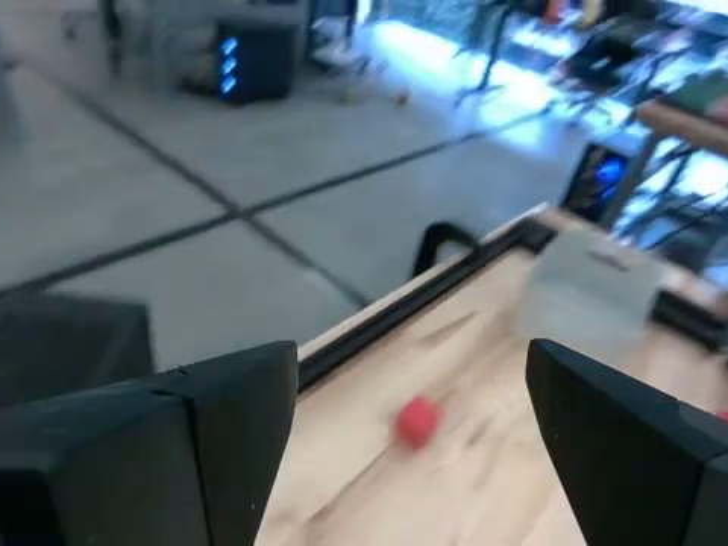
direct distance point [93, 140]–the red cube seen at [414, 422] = 10 feet
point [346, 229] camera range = 8 feet
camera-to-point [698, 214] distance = 8 feet
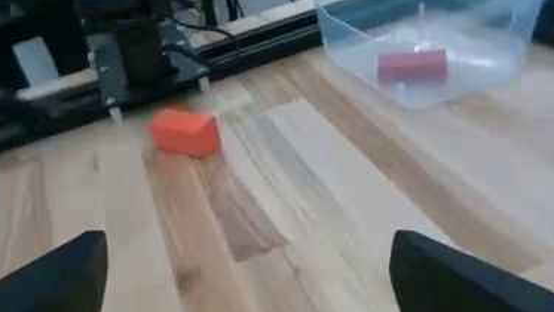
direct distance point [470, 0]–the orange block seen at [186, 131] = 1 foot
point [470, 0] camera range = 2 feet
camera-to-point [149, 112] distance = 2 feet
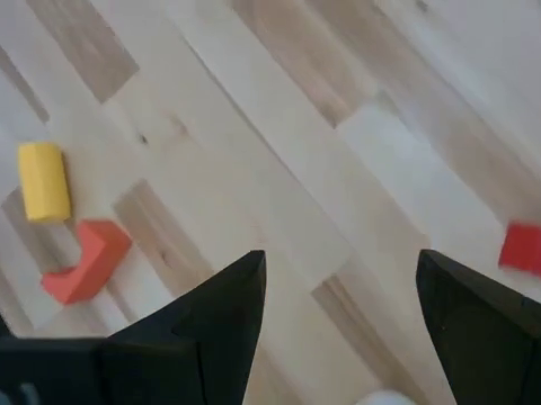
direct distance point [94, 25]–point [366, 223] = 1 foot
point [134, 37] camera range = 1 foot
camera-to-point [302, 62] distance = 1 foot
